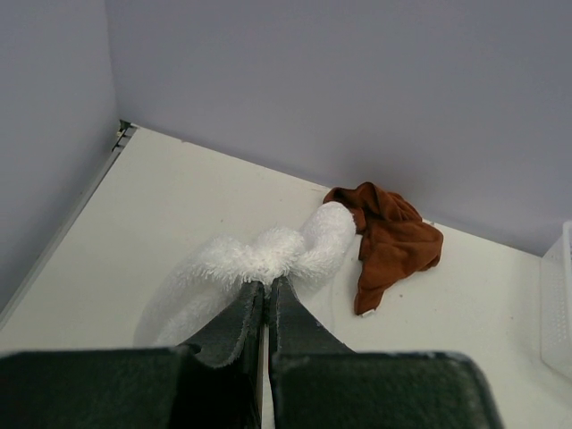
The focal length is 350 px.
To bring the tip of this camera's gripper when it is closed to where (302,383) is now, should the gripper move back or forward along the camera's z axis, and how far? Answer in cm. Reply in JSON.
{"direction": "back", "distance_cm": 11.6}

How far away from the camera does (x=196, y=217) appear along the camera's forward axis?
1.991 ft

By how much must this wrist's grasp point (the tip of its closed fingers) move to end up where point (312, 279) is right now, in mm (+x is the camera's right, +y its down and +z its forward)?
(18, 4, 11)

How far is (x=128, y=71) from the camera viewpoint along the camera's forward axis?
60.6 centimetres

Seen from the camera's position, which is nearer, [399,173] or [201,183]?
[201,183]

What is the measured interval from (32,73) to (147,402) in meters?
0.521

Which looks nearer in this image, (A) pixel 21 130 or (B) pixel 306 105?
(A) pixel 21 130

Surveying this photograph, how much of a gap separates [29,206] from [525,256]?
971 mm

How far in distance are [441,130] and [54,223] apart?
665mm

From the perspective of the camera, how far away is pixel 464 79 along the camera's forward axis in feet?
1.770

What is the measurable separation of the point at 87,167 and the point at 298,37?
1.397ft

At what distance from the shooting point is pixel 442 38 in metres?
0.498

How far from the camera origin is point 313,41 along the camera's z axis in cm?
52.7

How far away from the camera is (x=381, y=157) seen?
679 mm

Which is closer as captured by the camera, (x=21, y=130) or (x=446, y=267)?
(x=21, y=130)

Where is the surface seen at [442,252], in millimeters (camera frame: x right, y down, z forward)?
(319, 74, 733)

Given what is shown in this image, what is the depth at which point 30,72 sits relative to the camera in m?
0.410

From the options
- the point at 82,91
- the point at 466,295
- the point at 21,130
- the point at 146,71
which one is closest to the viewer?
the point at 21,130

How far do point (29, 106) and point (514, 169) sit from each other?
78.4cm

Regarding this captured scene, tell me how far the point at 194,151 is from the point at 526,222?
0.733m

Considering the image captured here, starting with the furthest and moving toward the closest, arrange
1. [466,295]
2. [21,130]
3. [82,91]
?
[466,295] → [82,91] → [21,130]

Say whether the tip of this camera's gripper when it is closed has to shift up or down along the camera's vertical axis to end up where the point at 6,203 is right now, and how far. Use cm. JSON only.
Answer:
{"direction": "up", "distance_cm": 4.2}

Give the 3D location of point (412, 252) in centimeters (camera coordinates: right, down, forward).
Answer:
(22.6, 6.6, 65.1)

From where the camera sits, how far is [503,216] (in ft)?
2.492

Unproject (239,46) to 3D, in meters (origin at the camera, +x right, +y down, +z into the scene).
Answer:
(-0.084, -0.270, 0.548)

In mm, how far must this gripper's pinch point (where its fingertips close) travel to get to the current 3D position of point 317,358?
116

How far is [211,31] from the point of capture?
0.535 meters
